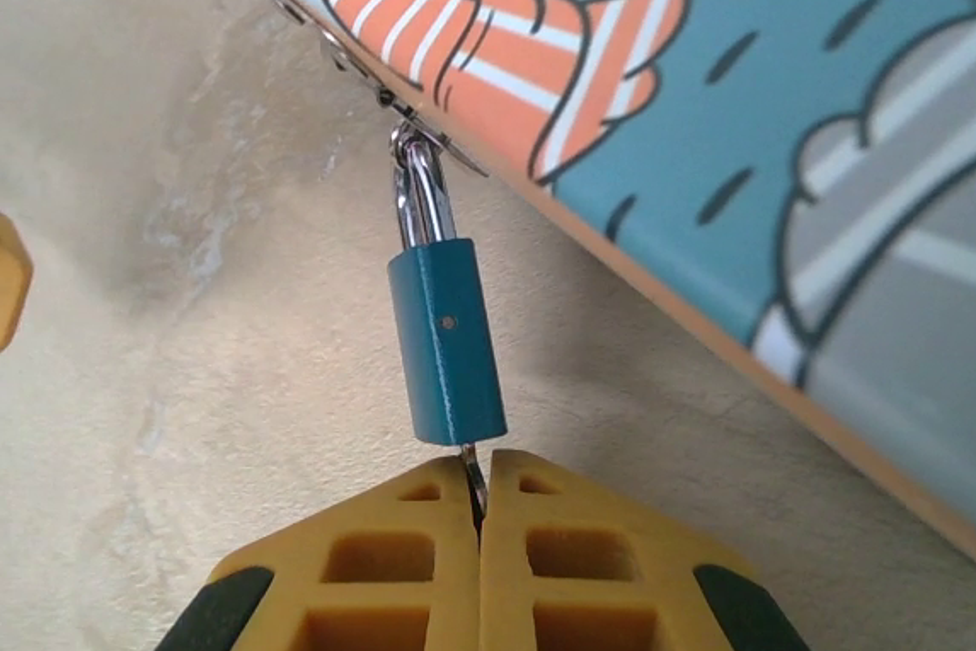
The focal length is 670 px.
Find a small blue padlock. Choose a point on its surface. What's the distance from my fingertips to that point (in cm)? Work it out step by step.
Where the fingertips would meet: pixel (484, 488), depth: about 9.4 cm
Small blue padlock: pixel (455, 399), depth: about 7.7 cm
Ahead = object depth - fingertip depth = 7.7 - 9.4 = -1.7 cm
Right of the fingertips: about -0.3 cm
Down from the fingertips: about -1.6 cm
Straight-line distance = sqrt(ahead^2 + right^2 + down^2) = sqrt((-1.7)^2 + (-0.3)^2 + (-1.6)^2) = 2.4 cm
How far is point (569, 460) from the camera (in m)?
0.106
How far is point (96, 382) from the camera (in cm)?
17.8
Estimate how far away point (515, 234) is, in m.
0.127
